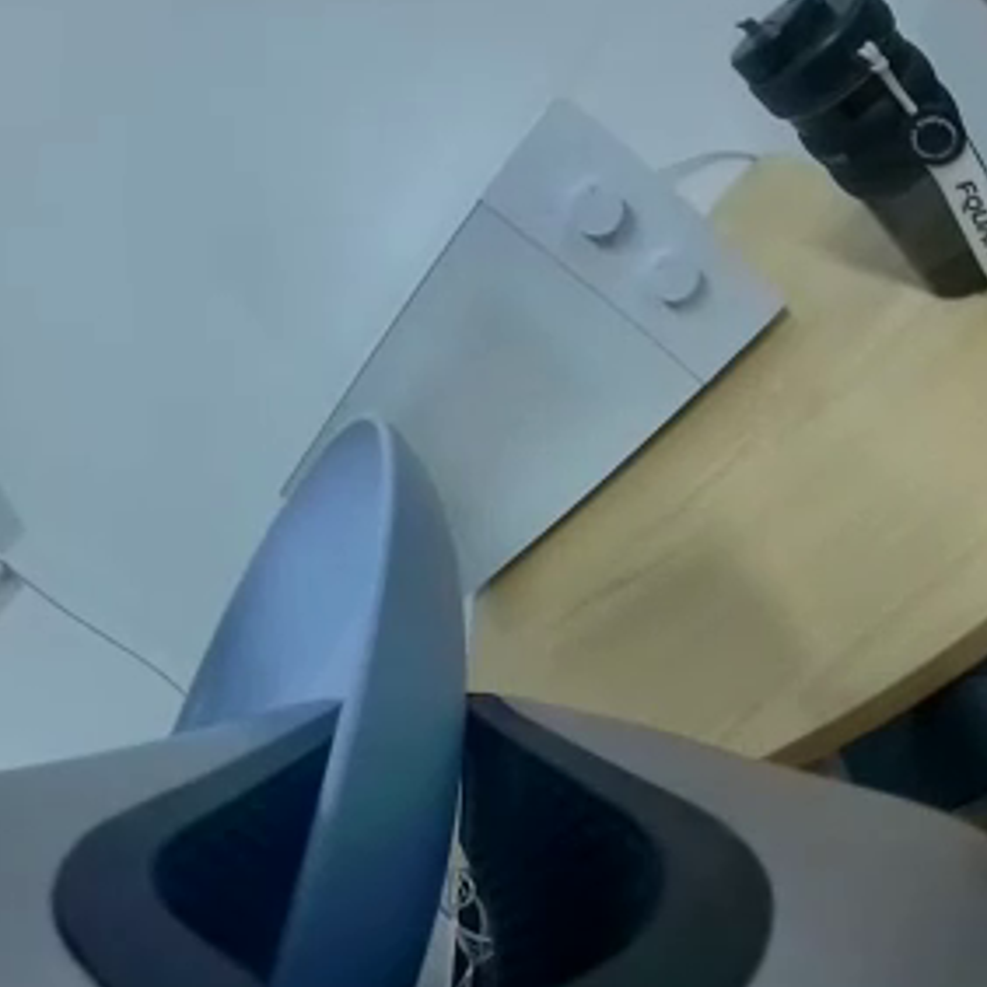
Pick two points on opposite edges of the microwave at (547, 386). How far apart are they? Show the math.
Physical size ≈ 22.7 cm
Edges: (421, 287), (631, 451)
Apparent size = √((631 - 421)² + (451 - 287)²) = 266 px
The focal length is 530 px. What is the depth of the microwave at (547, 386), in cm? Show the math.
Distance from the camera = focal length × physical size / apparent size = 530 × 22.7 / 266 = 45.2 cm
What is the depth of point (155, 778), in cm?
6.5
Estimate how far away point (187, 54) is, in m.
0.57
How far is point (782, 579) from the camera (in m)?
0.27
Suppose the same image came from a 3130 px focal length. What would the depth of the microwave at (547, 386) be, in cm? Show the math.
Distance from the camera = focal length × physical size / apparent size = 3130 × 22.7 / 266 = 267.1 cm
